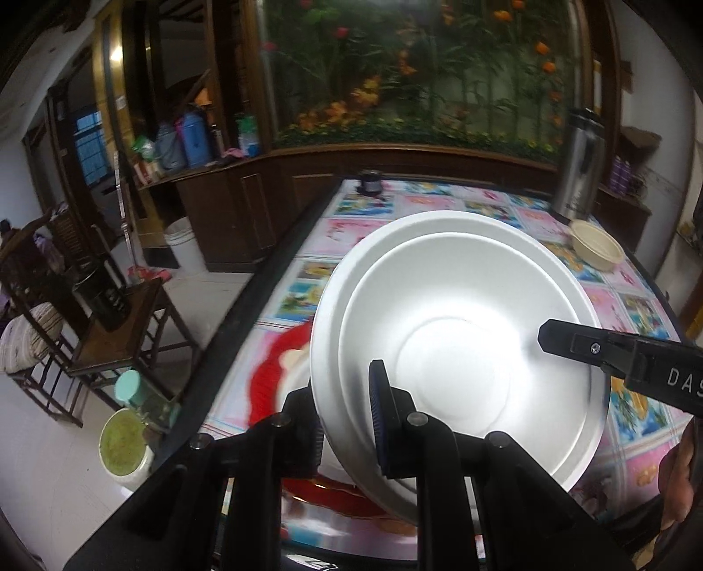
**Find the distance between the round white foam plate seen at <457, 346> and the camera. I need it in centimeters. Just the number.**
15.0

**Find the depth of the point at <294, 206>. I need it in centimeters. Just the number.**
144.2

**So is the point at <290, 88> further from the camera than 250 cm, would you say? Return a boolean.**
False

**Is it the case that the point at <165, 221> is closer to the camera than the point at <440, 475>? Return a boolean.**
False

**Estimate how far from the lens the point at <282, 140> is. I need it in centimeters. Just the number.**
122.9

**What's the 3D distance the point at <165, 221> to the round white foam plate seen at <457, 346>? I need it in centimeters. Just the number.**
206.7

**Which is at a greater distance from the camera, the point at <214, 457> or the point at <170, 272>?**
point at <170, 272>

